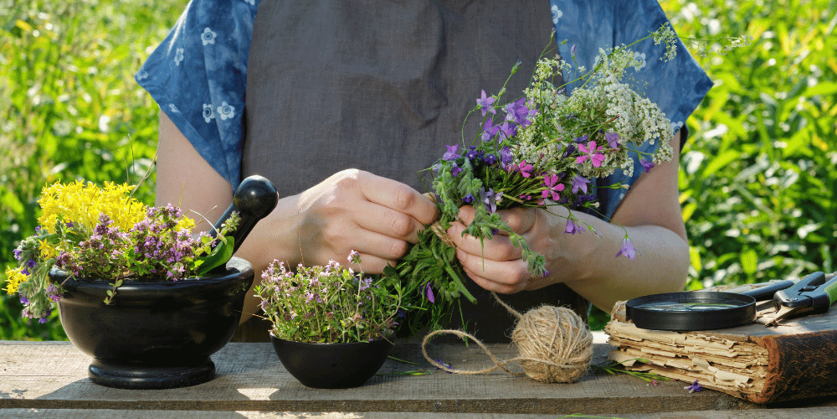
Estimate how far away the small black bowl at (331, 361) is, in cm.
190.9
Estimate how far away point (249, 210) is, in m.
1.925
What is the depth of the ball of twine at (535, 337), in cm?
193.5
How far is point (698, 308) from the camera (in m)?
1.927
